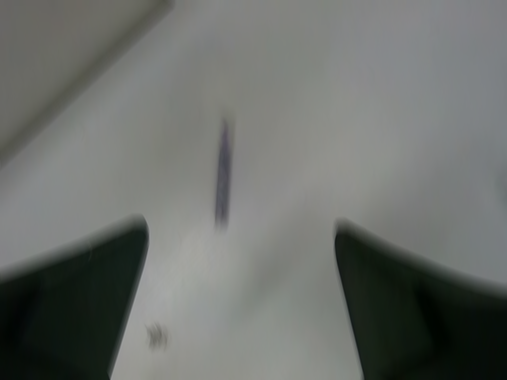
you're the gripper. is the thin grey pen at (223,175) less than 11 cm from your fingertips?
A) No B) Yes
A) No
